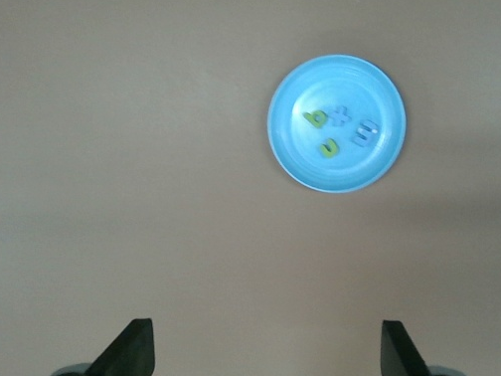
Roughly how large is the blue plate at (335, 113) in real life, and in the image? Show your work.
True size ≈ 20.0 cm
Edges: (267, 123), (405, 123)
Size in the image = 405 - 267 = 138 px
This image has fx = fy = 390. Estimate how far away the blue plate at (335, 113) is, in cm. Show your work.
Depth = focal length · true size / size in the image = 390 · 20.0 / 138 = 56.5 cm
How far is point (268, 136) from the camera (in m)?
0.58
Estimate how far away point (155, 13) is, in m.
0.58
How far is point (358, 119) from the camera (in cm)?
57.8
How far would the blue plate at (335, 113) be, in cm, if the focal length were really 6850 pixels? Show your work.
Depth = focal length · true size / size in the image = 6850 · 20.0 / 138 = 992.8 cm
